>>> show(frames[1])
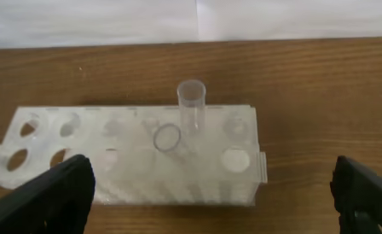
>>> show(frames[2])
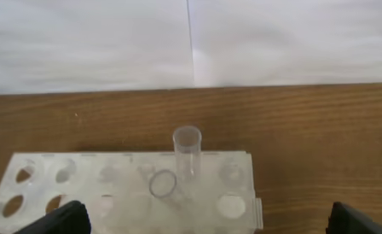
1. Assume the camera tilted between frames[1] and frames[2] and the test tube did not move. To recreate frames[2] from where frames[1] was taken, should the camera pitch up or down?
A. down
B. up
B
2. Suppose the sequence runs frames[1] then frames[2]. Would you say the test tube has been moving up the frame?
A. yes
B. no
B
